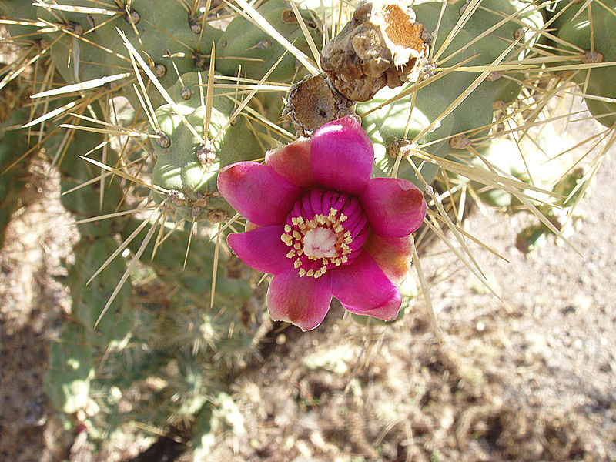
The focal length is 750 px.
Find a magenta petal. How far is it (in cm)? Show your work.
Pixel: (257, 192)
Endpoints: (219, 173), (292, 208)
Apparent span = √((292 − 219)² + (208 − 173)²) = 81 px
Actual span ≈ 2.1 cm
Depth = focal length × actual span / apparent span = 750 × 2.1 / 81 = 19.4 cm
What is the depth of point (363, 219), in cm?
19.9
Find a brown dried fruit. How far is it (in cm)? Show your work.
Pixel: (315, 105)
Endpoints: (282, 115), (343, 96)
Apparent span = √((343 − 282)² + (115 − 96)²) = 64 px
Actual span ≈ 1.8 cm
Depth = focal length × actual span / apparent span = 750 × 1.8 / 64 = 21.1 cm
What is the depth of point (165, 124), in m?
0.241
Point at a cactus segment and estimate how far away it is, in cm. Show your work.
Pixel: (197, 154)
Endpoints: (194, 219), (195, 74)
Apparent span = √((195 − 194)² + (219 − 74)²) = 145 px
Actual span ≈ 4.5 cm
Depth = focal length × actual span / apparent span = 750 × 4.5 / 145 = 23.3 cm
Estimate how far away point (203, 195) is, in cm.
22.8
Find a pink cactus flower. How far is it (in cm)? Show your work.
Pixel: (324, 225)
Endpoints: (272, 150), (392, 318)
Apparent span = √((392 − 272)² + (318 − 150)²) = 206 px
Actual span ≈ 5.5 cm
Depth = focal length × actual span / apparent span = 750 × 5.5 / 206 = 20.0 cm
